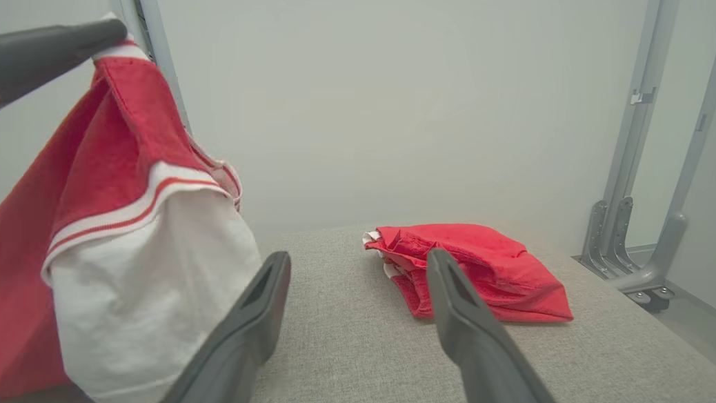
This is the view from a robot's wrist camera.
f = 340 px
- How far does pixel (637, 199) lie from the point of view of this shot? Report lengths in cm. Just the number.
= 85.4
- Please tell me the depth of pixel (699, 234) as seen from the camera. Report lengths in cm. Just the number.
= 69.4
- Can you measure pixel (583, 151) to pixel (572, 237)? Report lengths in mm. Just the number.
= 236
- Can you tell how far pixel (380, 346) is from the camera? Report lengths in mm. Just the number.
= 277
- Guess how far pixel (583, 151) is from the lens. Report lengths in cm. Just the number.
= 80.8
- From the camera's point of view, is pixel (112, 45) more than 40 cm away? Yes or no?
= No.
